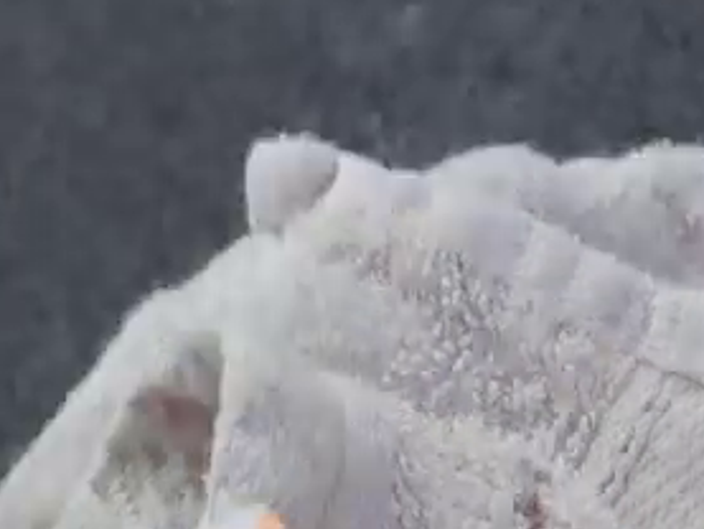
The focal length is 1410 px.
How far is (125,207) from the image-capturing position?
281mm

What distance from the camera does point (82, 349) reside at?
0.878ft

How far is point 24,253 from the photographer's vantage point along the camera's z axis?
29.0cm

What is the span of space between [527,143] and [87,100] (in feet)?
0.36

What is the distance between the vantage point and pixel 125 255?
0.898ft

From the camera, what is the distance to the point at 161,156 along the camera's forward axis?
28.3 cm

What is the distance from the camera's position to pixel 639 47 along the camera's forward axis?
0.784ft

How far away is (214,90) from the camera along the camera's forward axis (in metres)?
0.28

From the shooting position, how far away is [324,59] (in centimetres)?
27.3

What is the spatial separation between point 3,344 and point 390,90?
0.10 m

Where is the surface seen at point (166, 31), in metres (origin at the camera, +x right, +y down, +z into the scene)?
(-0.042, -0.051, 0.301)

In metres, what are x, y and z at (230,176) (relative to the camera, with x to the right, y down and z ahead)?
(-0.024, -0.017, 0.271)

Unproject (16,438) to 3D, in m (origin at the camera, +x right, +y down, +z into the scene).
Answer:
(-0.067, 0.033, 0.265)

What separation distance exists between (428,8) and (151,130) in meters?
0.06

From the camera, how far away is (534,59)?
0.815 feet
